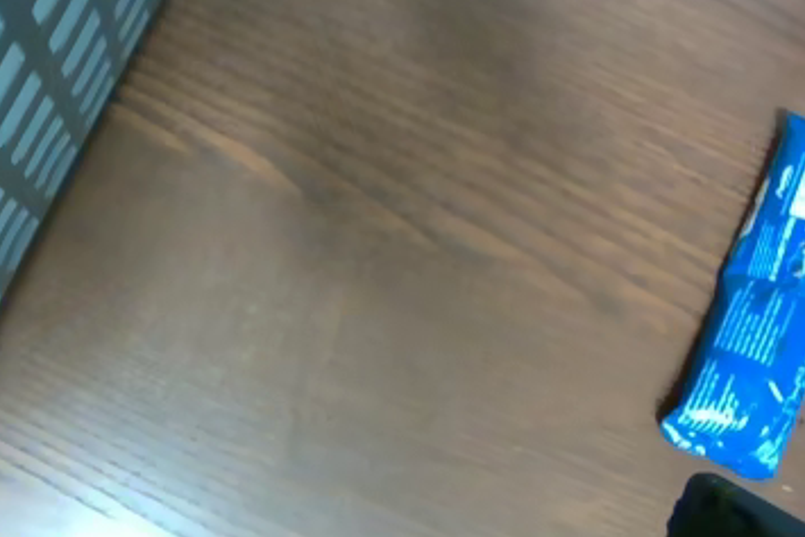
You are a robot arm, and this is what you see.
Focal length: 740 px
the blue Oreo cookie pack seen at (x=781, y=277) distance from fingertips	14.4 inches
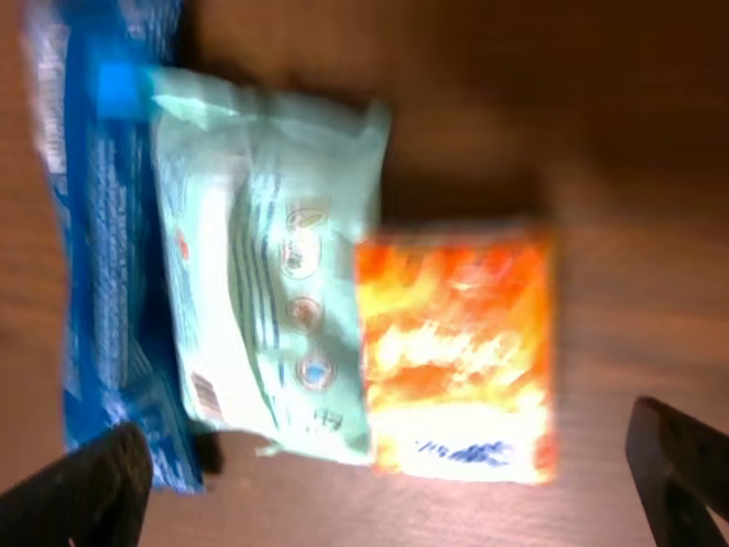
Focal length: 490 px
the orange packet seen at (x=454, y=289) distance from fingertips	2.1 inches
